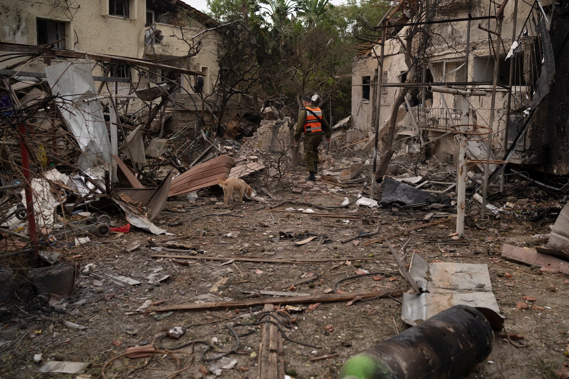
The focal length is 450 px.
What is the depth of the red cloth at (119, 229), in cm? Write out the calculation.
Endpoints: (110, 231), (130, 226)
Real span ~ 31.0 cm
Span in the image = sqrt((130 - 110)**2 + (231 - 226)**2) = 21 px
Distance = focal length * real span / span in the image = 450 * 31.0 / 21 = 664.3 cm
